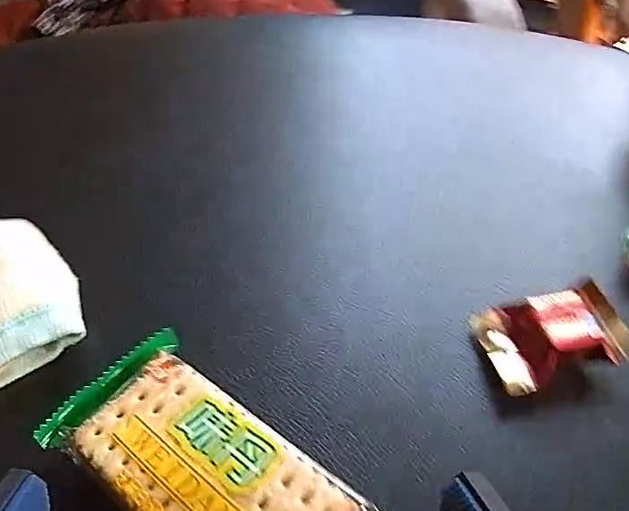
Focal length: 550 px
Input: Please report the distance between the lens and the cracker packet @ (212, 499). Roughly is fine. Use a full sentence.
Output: The cracker packet @ (212, 499) has a depth from the camera of 14 cm.
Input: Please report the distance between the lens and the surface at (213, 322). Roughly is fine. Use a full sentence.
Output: The surface at (213, 322) has a depth from the camera of 22 cm.
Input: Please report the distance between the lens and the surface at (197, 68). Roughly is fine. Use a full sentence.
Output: The surface at (197, 68) has a depth from the camera of 41 cm.
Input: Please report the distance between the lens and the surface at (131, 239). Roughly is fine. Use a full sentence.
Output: The surface at (131, 239) has a depth from the camera of 26 cm.
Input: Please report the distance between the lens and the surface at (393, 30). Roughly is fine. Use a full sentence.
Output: The surface at (393, 30) has a depth from the camera of 45 cm.
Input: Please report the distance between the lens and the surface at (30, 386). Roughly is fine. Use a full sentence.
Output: The surface at (30, 386) has a depth from the camera of 19 cm.
